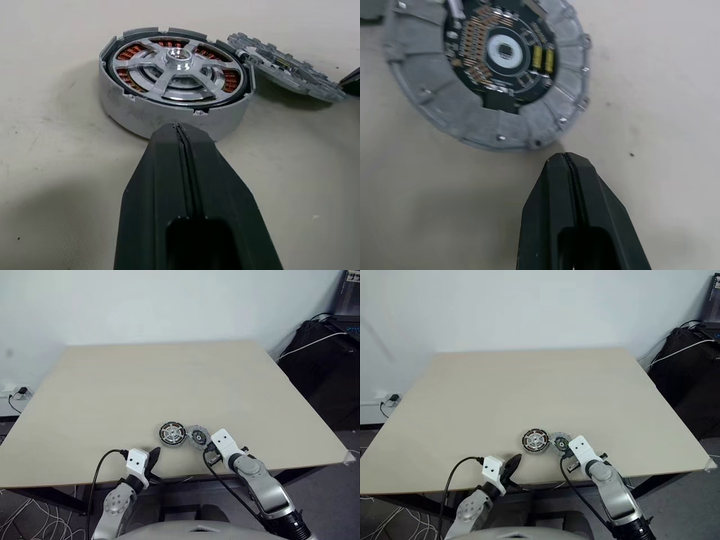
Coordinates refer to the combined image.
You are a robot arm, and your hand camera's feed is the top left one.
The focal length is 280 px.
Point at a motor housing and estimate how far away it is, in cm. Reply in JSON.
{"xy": [138, 112], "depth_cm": 14.0}
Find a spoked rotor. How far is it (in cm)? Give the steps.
Position in the image: (176, 66)
Edge pixels: (99, 81), (255, 86)
Size in the image = sqrt((255 - 99)^2 + (86 - 81)^2) = 156 px
Physical size ≈ 9.3 cm
Distance from the camera = focal length * physical size / size in the image = 280 * 9.3 / 156 = 16.7 cm
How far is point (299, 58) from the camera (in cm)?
24.8
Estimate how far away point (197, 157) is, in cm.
7.0
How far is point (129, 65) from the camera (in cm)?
16.0
